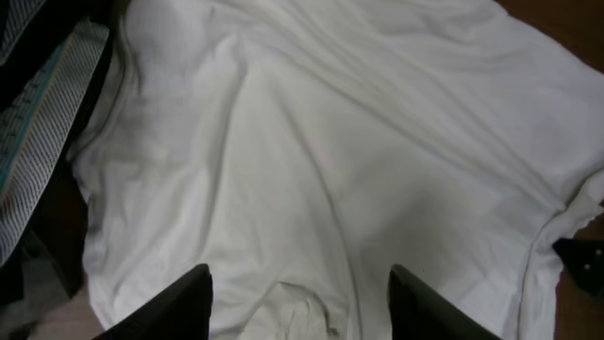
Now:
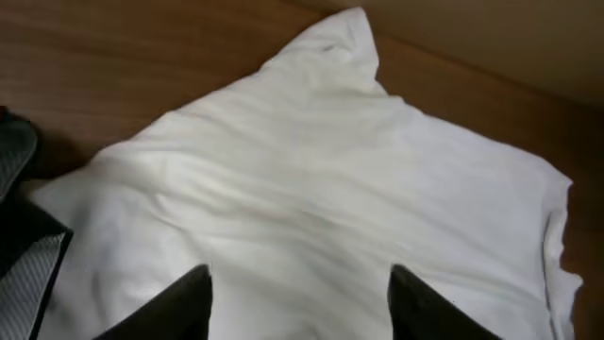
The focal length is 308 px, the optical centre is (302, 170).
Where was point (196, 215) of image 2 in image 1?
[220, 59]
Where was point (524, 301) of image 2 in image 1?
[532, 221]
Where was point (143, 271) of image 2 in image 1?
[173, 95]
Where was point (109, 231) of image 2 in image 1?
[148, 57]
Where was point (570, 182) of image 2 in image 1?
out of view
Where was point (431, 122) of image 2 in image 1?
[489, 13]
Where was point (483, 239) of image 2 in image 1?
[508, 152]
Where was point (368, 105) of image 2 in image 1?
out of view
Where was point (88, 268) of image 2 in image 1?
[132, 82]
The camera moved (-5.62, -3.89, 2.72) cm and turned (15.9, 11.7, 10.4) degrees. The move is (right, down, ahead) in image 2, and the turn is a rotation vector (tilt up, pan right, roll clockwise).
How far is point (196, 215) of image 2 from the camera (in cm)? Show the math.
In image 1: (220, 59)
Lens distortion: small
Without the rotation = (220, 59) rotated by (-15.9, -11.7, -10.4) degrees = (142, 166)
Shift in x = 142 - 196 = -54 px
Pixels from centre = 142 - 302 = -160 px
Depth = (focal length * move right - pixels from centre * move ahead) / shift = (308 * (-5.62) - (-160) * 2.72) / (-54) = (-1730.96 - (-435.2)) / (-54) = -1295.76 / (-54) = 24.0 cm
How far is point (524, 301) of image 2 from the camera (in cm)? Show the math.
In image 1: (532, 221)
Lens distortion: small
Without the rotation = (532, 221) rotated by (-15.9, -11.7, -10.4) degrees = (469, 266)
Shift in x = 469 - 524 = -55 px
Pixels from centre = 469 - 302 = 167 px
Depth = (focal length * move right - pixels from centre * move ahead) / shift = (308 * (-5.62) - 167 * 2.72) / (-55) = (-1730.96 - 454.24) / (-55) = -2185.2 / (-55) = 39.7 cm
